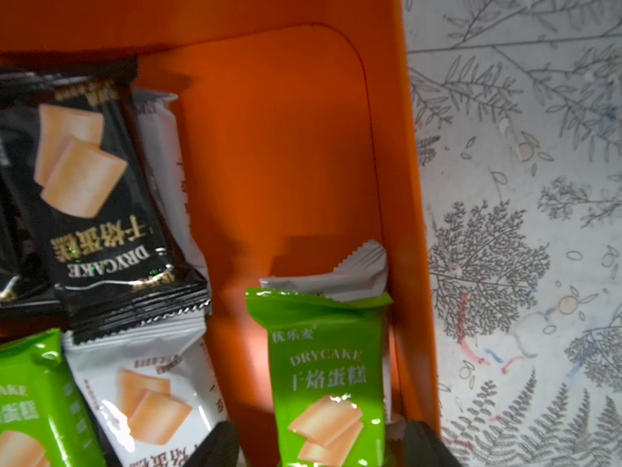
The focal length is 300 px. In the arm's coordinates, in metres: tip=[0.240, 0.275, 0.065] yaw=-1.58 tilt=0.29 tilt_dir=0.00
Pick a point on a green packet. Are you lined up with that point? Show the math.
Green packet: at (323, 332)
Where the gripper would land: (322, 397)
Error right in the picture ~ 0.001 m
Error up in the picture ~ 0.024 m
Picture right, in the arm's axes = (cos(yaw), sin(yaw)) = (cos(-1.58), sin(-1.58)) = (-0.009, -1.000)
Picture up, in the arm's axes = (-sin(yaw), cos(yaw)) = (1.000, -0.009)
Move = error right * picture right + error up * picture up = 0.001 * (-0.009, -1.000) + 0.024 * (1.000, -0.009) = (0.024, -0.001) m
New position = tip + move = (0.240, 0.275) + (0.024, -0.001) = (0.264, 0.274) m
Distance to move = sqrt(0.024**2 + (-0.001)**2) = 0.024 m
Lined up (within 0.02 m)? 0.024 >= 0.02, so no
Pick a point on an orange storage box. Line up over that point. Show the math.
Orange storage box: at (287, 76)
Where the gripper would land: (322, 397)
Error right in the picture ~ -0.015 m
Error up in the picture ~ 0.116 m
Picture right, in the arm's axes = (cos(yaw), sin(yaw)) = (cos(-1.58), sin(-1.58)) = (-0.009, -1.000)
Picture up, in the arm's axes = (-sin(yaw), cos(yaw)) = (1.000, -0.009)
Move = error right * picture right + error up * picture up = -0.015 * (-0.009, -1.000) + 0.116 * (1.000, -0.009) = (0.116, 0.014) m
New position = tip + move = (0.240, 0.275) + (0.116, 0.014) = (0.356, 0.289) m
Distance to move = sqrt(0.116**2 + 0.014**2) = 0.117 m
Already lined up (within 0.02 m)? 0.117 >= 0.02, so no
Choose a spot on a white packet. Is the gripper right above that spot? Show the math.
White packet: at (154, 357)
Where the gripper would land: (322, 397)
Error right in the picture ~ -0.062 m
Error up in the picture ~ 0.015 m
Picture right, in the arm's axes = (cos(yaw), sin(yaw)) = (cos(-1.58), sin(-1.58)) = (-0.009, -1.000)
Picture up, in the arm's axes = (-sin(yaw), cos(yaw)) = (1.000, -0.009)
Move = error right * picture right + error up * picture up = -0.062 * (-0.009, -1.000) + 0.015 * (1.000, -0.009) = (0.016, 0.062) m
New position = tip + move = (0.240, 0.275) + (0.016, 0.062) = (0.256, 0.337) m
Distance to move = sqrt(0.016**2 + 0.062**2) = 0.064 m
Lined up (within 0.02 m)? 0.064 >= 0.02, so no
